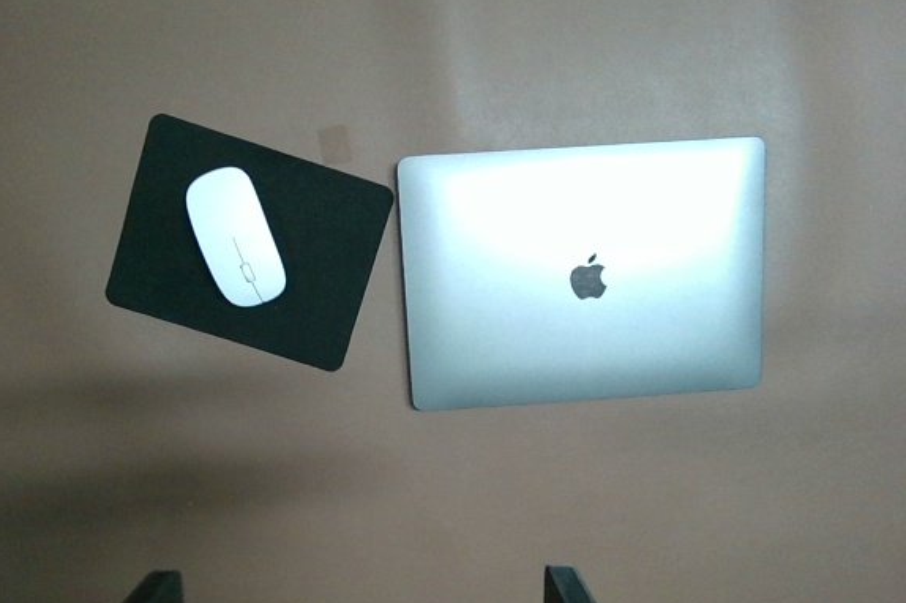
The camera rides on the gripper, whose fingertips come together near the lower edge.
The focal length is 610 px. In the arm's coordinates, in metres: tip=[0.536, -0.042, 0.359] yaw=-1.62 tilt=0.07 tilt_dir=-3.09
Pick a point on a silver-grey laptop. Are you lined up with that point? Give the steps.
Silver-grey laptop: pixel (575, 272)
Where the gripper would land: (390, 354)
Error right in the image ≈ 0.156 m
Error up in the image ≈ 0.067 m
Image right, in the arm's axes = (cos(yaw), sin(yaw)) = (cos(-1.62), sin(-1.62)) = (-0.049, -0.999)
Image up, in the arm's axes = (-sin(yaw), cos(yaw)) = (0.999, -0.049)
Move = error right × image right + error up × image up = 0.156 × (-0.049, -0.999) + 0.067 × (0.999, -0.049) = (0.059, -0.159) m
Goal = tip + move = (0.536, -0.042) + (0.059, -0.159) = (0.595, -0.201) m
Length of the move = √(0.059² + (-0.159)²) = 0.170 m
Lined up (within 0.02 m)? 0.170 ≥ 0.02, so no
